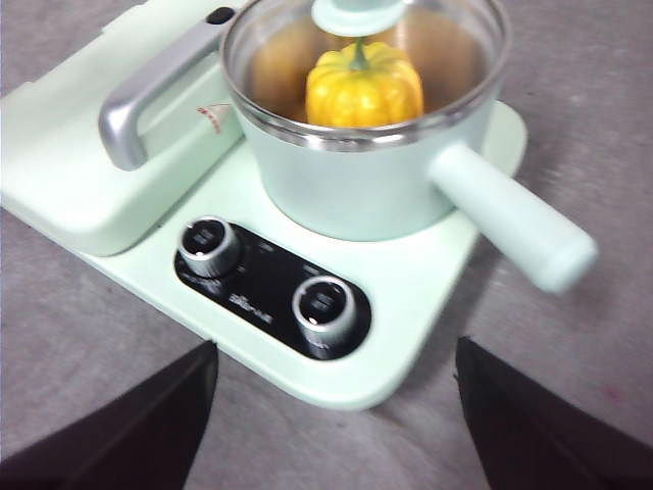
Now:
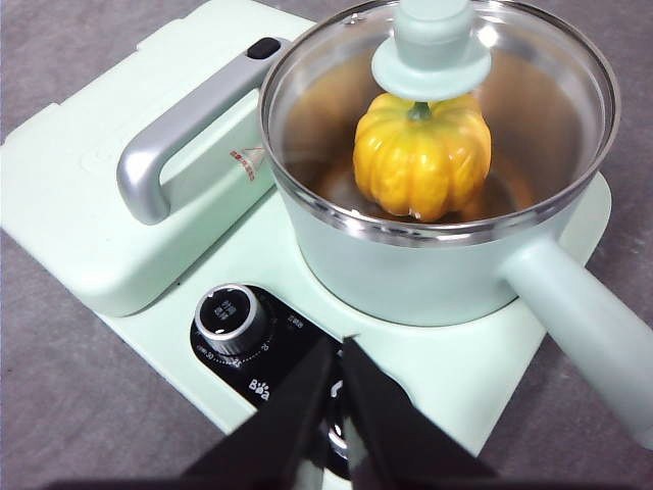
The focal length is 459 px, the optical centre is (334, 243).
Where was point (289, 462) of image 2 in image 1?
on the gripper
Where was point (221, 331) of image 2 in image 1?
[201, 253]
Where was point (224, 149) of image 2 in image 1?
[192, 106]
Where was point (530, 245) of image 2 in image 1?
[448, 148]
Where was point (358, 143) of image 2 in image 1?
[309, 92]
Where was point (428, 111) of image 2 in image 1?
[366, 62]
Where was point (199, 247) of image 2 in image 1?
[175, 193]
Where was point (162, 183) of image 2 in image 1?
[139, 135]
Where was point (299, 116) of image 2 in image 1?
[256, 69]
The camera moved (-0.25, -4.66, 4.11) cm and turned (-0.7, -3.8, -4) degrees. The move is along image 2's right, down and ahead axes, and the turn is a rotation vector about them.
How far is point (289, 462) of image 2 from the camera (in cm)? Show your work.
Match in image 1: it moves with the camera, so can't triangulate
Depth ≈ 7.0 cm
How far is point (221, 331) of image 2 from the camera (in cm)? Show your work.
Match in image 1: (201, 253)
Lens distortion: small
With the camera's turn undone = (201, 253) rotated by (0.7, 3.8, 4) degrees = (233, 239)
Parallax in y = 239 − 331 = -92 px
Pixels from centre = 239 − 243 = -4 px
Depth = (focal length × move down − pixels from centre × move ahead) ÷ parallax = (459 × (-4.66) − (-4) × 4.11) ÷ (-92) = (-2138.94 − (-16.44)) ÷ (-92) = -2122.5 ÷ (-92) = 23.1 cm
